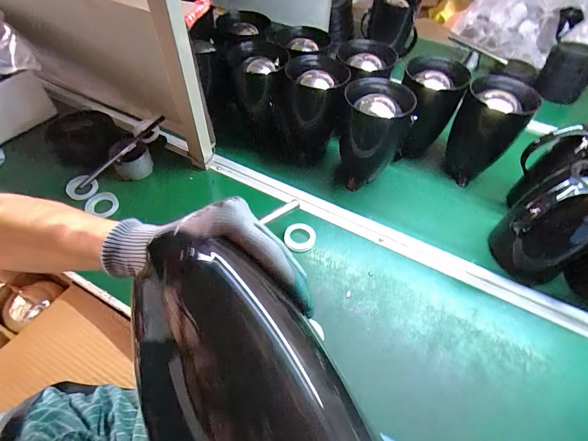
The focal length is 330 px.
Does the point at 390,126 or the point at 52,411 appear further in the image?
the point at 390,126

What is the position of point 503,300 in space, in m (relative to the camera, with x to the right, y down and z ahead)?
(0.365, 0.139, 0.578)

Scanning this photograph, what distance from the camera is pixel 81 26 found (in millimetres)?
715

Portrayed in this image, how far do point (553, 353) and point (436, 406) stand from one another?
212 mm

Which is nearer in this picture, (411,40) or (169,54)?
(169,54)

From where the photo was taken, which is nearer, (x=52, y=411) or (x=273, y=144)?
(x=52, y=411)

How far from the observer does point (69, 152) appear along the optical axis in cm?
76.7

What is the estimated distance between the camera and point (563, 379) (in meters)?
0.495

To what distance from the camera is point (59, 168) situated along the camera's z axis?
732 millimetres

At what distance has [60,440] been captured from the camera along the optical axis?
12.96 inches

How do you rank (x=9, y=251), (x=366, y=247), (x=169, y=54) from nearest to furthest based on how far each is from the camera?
(x=9, y=251), (x=169, y=54), (x=366, y=247)

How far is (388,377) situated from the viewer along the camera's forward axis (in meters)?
0.504

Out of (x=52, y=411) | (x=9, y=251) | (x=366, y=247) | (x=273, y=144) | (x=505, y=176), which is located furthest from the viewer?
(x=273, y=144)

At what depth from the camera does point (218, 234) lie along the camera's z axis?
0.237 m

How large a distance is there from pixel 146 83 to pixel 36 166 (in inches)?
12.47

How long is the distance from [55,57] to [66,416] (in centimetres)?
83.5

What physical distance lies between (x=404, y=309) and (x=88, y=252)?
464 mm

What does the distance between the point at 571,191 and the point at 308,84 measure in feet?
1.552

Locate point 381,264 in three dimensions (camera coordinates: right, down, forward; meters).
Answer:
(0.160, 0.081, 0.605)

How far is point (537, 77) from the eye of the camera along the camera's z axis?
1.037m

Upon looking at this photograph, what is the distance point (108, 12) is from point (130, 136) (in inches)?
9.23

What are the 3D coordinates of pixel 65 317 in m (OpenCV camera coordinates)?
(-0.392, 0.166, 0.570)

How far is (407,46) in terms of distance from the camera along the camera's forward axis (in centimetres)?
103.4
